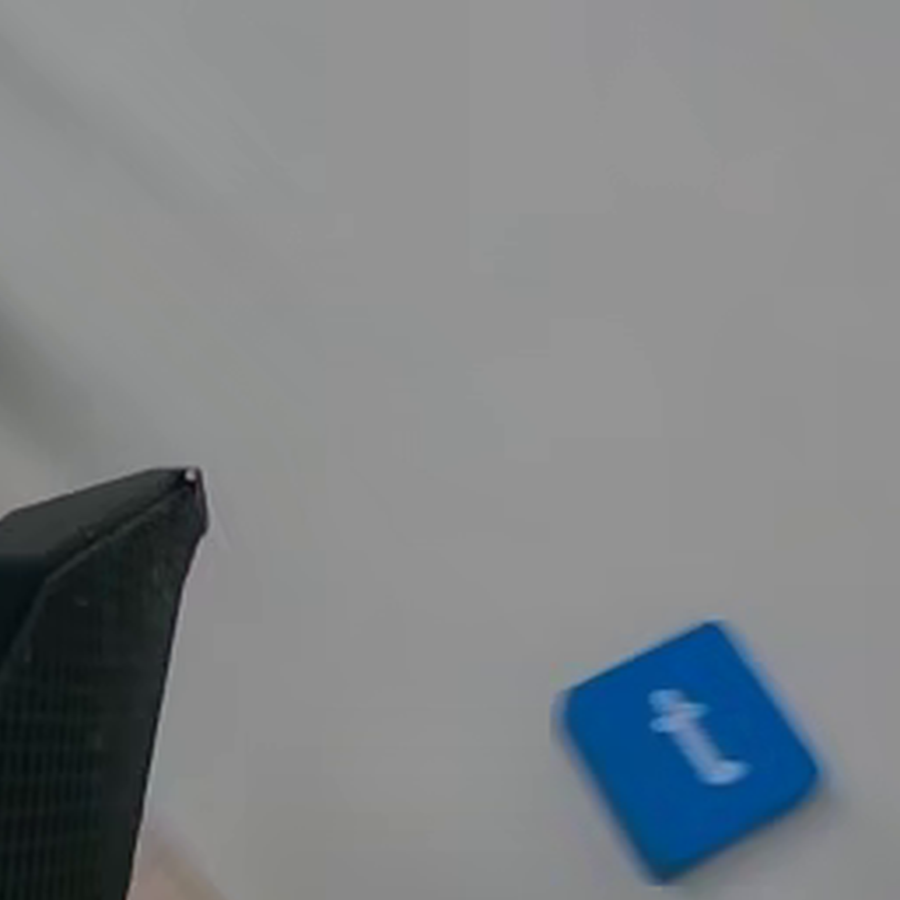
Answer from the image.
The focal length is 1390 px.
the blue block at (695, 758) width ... 0.030 meters
